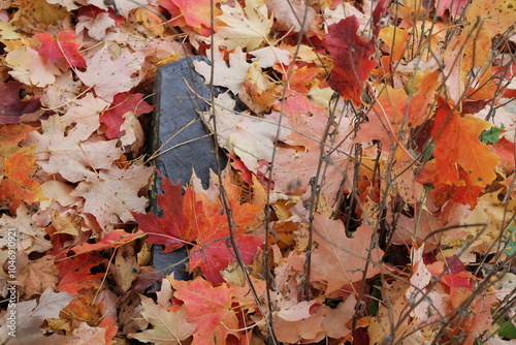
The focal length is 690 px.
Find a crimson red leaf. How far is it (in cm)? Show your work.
Pixel: (349, 59)
Edge pixels: (344, 19), (355, 104)
Size in the image = √((355 - 344)² + (104 - 19)²) = 86 px
True size ≈ 8.0 cm
Depth = focal length × true size / size in the image = 690 × 8.0 / 86 = 64.2 cm
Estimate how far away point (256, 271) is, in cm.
78.2
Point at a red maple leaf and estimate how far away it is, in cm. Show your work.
Pixel: (202, 227)
Edge pixels: (132, 213), (262, 245)
Size in the image = √((262 - 132)² + (245 - 213)²) = 134 px
True size ≈ 15.1 cm
Depth = focal length × true size / size in the image = 690 × 15.1 / 134 = 77.8 cm
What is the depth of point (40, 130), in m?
0.902
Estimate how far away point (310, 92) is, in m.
0.966
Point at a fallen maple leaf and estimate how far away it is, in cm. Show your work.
Pixel: (339, 254)
Edge pixels: (285, 258), (382, 255)
Size in the image = √((382 - 285)² + (258 - 255)²) = 97 px
True size ≈ 10.0 cm
Depth = focal length × true size / size in the image = 690 × 10.0 / 97 = 71.1 cm
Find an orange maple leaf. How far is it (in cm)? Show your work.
Pixel: (461, 149)
Edge pixels: (442, 105), (479, 186)
Size in the image = √((479 - 442)² + (186 - 105)²) = 89 px
True size ≈ 9.0 cm
Depth = focal length × true size / size in the image = 690 × 9.0 / 89 = 69.8 cm
